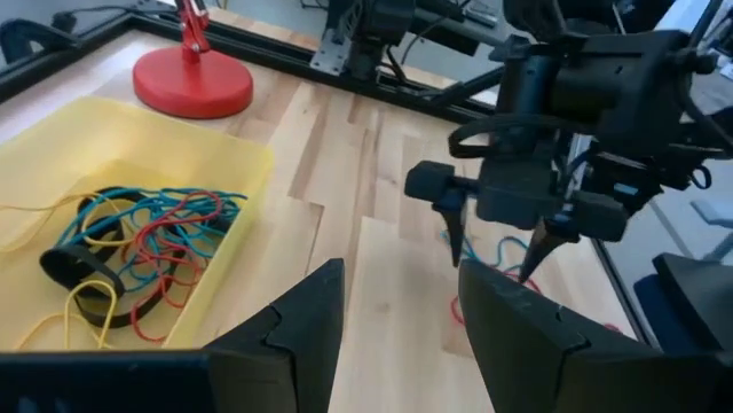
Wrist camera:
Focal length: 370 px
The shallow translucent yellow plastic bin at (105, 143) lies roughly 39 cm from the fingertips.
